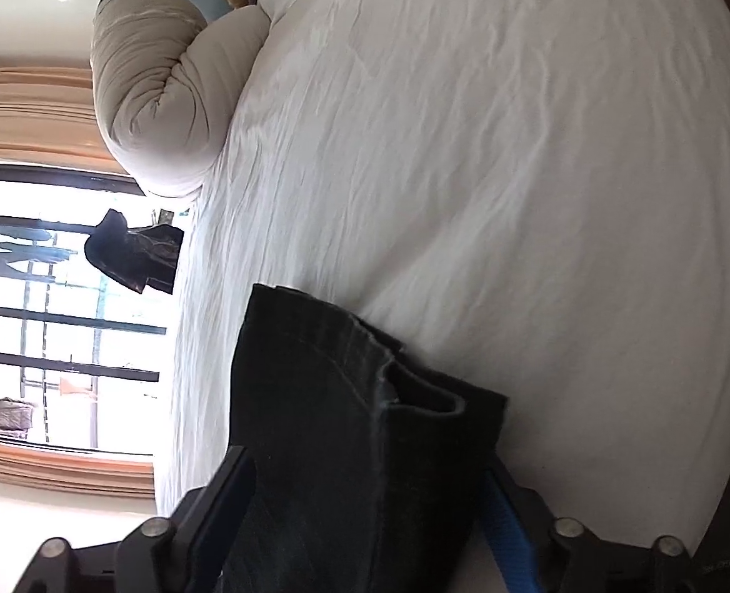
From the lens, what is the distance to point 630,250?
0.275ft

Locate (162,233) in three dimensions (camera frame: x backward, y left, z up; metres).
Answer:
(-2.142, 1.247, 0.429)

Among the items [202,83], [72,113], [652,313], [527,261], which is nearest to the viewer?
[652,313]

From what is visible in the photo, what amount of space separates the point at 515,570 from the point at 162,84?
0.966 metres

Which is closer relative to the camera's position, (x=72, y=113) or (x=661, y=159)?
(x=661, y=159)

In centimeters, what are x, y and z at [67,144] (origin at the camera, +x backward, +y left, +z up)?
(-190.7, 199.4, 113.9)

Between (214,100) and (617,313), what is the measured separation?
891mm

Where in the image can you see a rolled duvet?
[157,80]

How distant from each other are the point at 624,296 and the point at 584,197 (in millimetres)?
32

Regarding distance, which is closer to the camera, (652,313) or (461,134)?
(652,313)

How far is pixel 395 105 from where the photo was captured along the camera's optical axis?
196 mm

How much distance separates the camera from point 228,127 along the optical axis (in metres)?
0.798

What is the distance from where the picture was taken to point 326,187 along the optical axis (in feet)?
0.820

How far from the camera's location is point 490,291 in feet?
0.404

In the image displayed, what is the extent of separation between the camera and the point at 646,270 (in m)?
0.079

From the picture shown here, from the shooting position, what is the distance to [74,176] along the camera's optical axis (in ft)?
7.105

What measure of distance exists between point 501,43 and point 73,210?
3134 millimetres

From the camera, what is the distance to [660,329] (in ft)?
0.242
